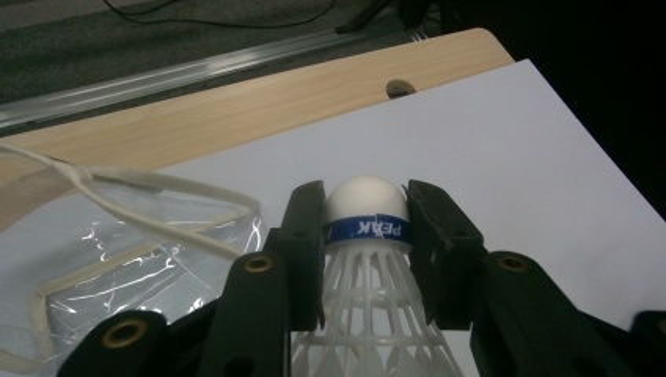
Which is further into the scene, the spot at pixel [247, 16] or the spot at pixel [308, 272]? Return JSON.

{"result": "spot at pixel [247, 16]"}

the spot at pixel [572, 234] vs the spot at pixel [314, 242], which is further away
Return JSON.

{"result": "spot at pixel [572, 234]"}

Can you tell me which is farther away, the spot at pixel [434, 286] or the spot at pixel [497, 184]? Return JSON.

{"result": "spot at pixel [497, 184]"}

Tell me the distance from the viewpoint to the white shuttlecock at [365, 206]. Use cm. Return JSON.

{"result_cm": 9.6}

The spot at pixel [550, 104] is how far from the camera, in cm? Return JSON.

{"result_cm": 53.9}

What distance separates the spot at pixel [497, 184] from the white shuttlecock at [365, 206], in cm? Return JSON.

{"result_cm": 41.4}

